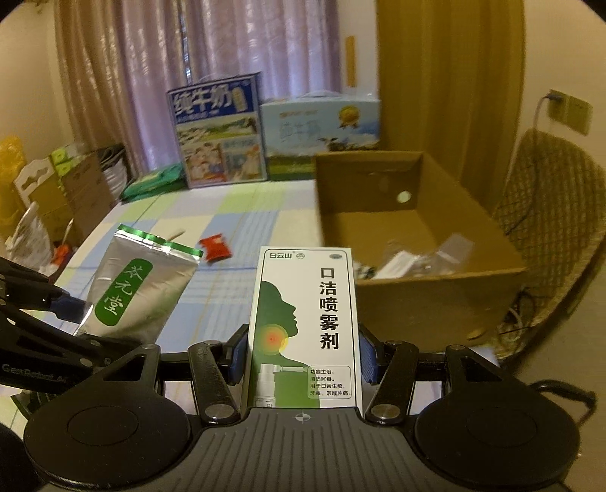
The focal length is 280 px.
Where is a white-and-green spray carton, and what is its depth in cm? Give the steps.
Position in the image: (303, 346)
Edge pixels: (249, 327), (357, 330)
Size in the image = √((357 − 249)² + (330 − 327)²) = 108 px
Real size ≈ 4.9 cm
Depth = focal length × real size / size in the image = 280 × 4.9 / 108 = 12.7 cm
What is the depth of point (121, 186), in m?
1.440
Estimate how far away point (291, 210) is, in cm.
58.9
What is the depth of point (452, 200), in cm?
38.6
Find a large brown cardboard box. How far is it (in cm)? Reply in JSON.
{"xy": [432, 313], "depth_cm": 25.4}
